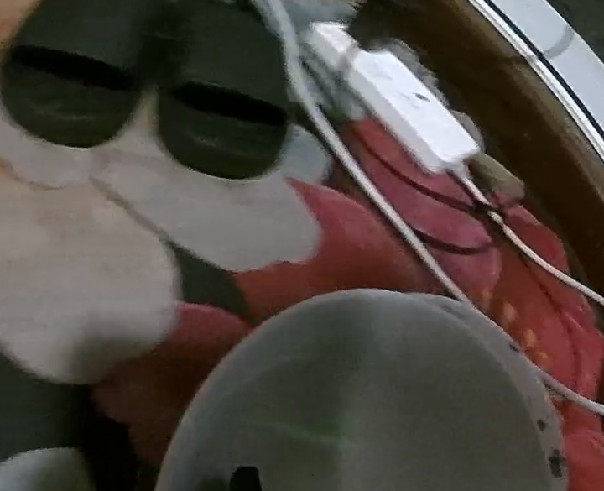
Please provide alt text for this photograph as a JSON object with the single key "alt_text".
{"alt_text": "A blurry view of a floral-patterned floor covering with dark footwear, a white power strip, pale cables and a round grey object in the foreground."}
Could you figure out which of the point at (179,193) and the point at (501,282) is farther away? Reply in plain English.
For the point at (179,193) versus the point at (501,282), the deeper object is the point at (501,282).
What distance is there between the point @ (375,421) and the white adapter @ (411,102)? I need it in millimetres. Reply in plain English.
The white adapter @ (411,102) lies at a distance from the point @ (375,421) of about 396 millimeters.
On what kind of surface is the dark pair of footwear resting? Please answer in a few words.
A floral-patterned floor covering
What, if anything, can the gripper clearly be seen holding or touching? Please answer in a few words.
Nothing clearly visible
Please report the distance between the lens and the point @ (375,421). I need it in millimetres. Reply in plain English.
The point @ (375,421) has a depth from the camera of 137 millimeters.
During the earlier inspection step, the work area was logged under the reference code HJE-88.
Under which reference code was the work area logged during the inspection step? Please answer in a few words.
HJE-88
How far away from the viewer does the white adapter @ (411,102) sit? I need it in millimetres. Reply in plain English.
Looking through the camera, the white adapter @ (411,102) is about 476 millimeters away.
